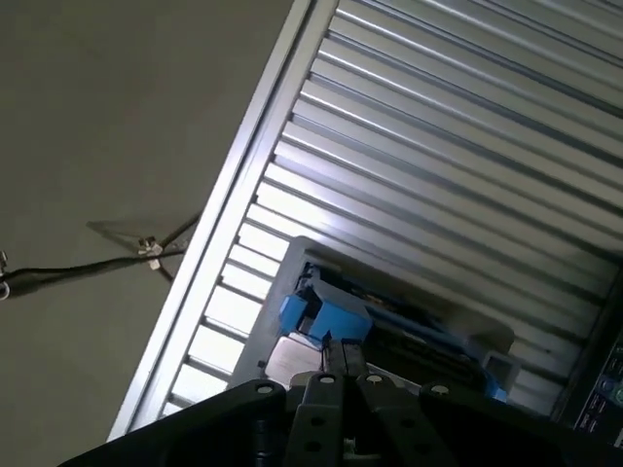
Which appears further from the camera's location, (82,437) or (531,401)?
(82,437)

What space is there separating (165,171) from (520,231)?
1001mm

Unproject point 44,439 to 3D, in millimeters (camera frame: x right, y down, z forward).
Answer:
(-840, 636, 1180)

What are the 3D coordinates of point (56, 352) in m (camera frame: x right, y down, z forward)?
(-0.784, 0.358, 1.153)

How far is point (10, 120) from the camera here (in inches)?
43.66

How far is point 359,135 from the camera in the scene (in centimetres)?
33.8

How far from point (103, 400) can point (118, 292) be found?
1.121 feet

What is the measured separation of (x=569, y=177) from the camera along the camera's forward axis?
33.5cm

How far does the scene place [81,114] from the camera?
110.8cm

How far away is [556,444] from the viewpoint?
78 mm

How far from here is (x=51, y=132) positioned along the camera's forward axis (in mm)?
1110

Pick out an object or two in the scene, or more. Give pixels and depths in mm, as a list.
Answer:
- blue bracket (325, 312): 183 mm

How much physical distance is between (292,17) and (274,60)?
0.134 ft

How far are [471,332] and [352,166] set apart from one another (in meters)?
0.181

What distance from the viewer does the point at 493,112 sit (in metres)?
0.335

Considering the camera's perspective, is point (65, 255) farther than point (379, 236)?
Yes

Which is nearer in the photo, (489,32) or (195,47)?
(489,32)

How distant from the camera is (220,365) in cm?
34.5
